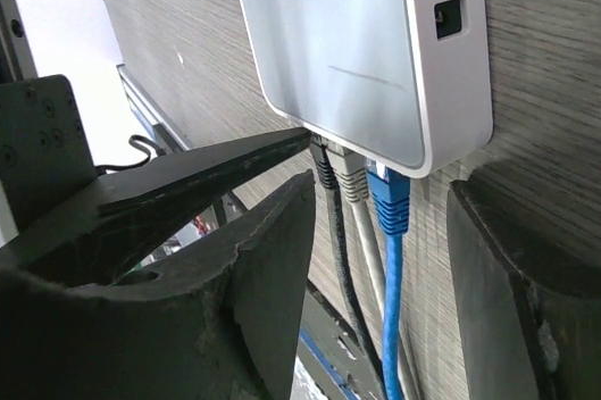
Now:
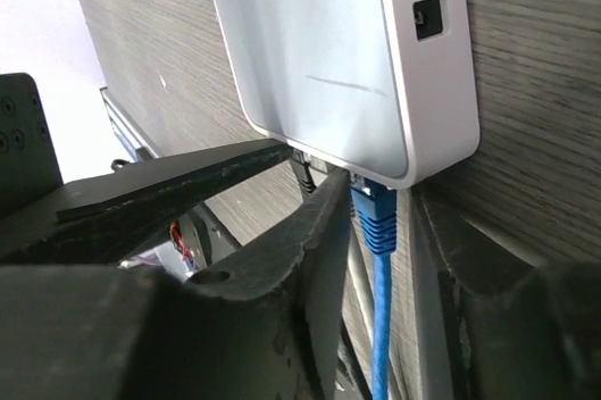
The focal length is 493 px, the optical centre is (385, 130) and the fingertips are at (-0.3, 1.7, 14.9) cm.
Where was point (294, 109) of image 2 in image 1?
[314, 96]
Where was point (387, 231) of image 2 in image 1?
[400, 213]
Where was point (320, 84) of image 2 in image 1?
[341, 74]
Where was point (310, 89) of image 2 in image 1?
[331, 78]
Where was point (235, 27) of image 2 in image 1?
[257, 14]
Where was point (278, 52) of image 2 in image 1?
[301, 42]
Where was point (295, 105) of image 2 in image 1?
[316, 92]
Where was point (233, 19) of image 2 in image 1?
[256, 6]
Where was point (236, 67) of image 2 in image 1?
[257, 49]
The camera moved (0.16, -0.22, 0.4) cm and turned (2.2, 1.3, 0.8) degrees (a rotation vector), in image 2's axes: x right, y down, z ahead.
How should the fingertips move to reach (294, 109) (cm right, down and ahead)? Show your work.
In image 1: (314, 96)
Lens distortion: small
Without the rotation = (314, 96) rotated by (-2.2, -1.3, -0.8) degrees = (302, 116)
Shift in x = 302 − 294 = 8 px, too small to triangulate
Depth ≈ 15.3 cm
Right of the camera = (x − centre x) × depth / focal length = (294 − 385) × 15.3 / 493 = -2.8 cm
Down from the camera = (y − centre y) × depth / focal length = (109 − 130) × 15.3 / 493 = -0.7 cm
Offset = (right, down, depth) − fingertips = (-2.8, -0.7, 15.3) − (-0.3, 1.7, 14.9) = (-2.5, -2.4, 0.4) cm
Between the fingers? no
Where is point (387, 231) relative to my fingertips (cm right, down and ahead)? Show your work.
In image 1: (400, 213)
Lens distortion: small
Without the rotation = (400, 213) rotated by (-2.2, -1.3, -0.8) degrees = (390, 232)
Shift in x = 390 − 387 = 3 px, too small to triangulate
Depth ≈ 14.9 cm
Right of the camera = (x − centre x) × depth / focal length = (387 − 385) × 14.9 / 493 = 0.1 cm
Down from the camera = (y − centre y) × depth / focal length = (231 − 130) × 14.9 / 493 = 3.1 cm
Offset = (right, down, depth) − fingertips = (0.1, 3.1, 14.9) − (-0.3, 1.7, 14.9) = (0.4, 1.4, 0.0) cm
Between the fingers? yes
